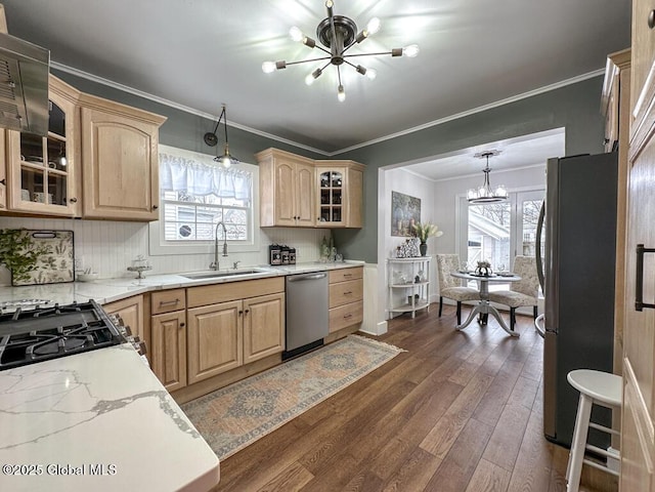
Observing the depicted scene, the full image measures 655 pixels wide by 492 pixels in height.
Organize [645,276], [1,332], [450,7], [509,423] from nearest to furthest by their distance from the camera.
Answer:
[645,276], [1,332], [450,7], [509,423]

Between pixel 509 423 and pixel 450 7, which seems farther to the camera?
pixel 509 423

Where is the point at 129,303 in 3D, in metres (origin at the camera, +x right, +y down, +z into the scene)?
(-1.24, 0.36, 1.77)

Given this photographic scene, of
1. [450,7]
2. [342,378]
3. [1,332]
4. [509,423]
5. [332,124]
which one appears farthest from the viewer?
[332,124]

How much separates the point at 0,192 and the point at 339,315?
9.32 feet

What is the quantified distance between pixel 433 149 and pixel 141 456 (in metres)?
3.26

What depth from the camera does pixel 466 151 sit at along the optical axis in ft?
9.33

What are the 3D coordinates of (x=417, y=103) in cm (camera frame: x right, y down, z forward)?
(82, -132, 260)

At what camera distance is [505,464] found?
5.10 feet

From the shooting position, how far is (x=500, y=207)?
503 cm

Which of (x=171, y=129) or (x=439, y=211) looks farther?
(x=439, y=211)

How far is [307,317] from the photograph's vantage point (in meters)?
2.95

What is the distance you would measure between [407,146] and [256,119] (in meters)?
1.71

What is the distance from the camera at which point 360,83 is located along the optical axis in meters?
2.30

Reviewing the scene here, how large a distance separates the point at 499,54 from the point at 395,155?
1506 millimetres

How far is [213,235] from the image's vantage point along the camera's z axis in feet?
9.64

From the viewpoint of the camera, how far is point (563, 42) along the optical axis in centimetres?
182

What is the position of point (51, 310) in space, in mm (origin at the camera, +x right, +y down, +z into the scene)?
(-1257, 292, 1287)

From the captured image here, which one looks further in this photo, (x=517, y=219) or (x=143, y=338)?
(x=517, y=219)

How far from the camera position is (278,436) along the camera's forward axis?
1768 millimetres

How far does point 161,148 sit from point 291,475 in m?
2.68

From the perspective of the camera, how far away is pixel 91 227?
220 centimetres

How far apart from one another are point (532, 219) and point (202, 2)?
17.2 feet
